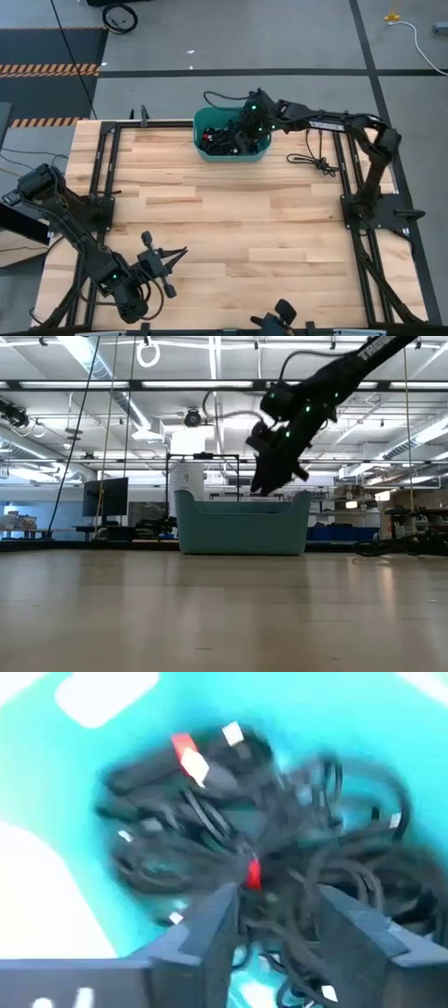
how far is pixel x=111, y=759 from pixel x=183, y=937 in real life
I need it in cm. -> 17.9 centimetres
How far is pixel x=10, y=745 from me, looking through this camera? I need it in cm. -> 17.2 centimetres
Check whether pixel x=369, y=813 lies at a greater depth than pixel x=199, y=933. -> yes
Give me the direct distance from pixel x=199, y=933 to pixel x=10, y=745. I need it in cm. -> 16.7 centimetres
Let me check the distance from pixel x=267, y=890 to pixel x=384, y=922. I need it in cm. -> 11.1 centimetres
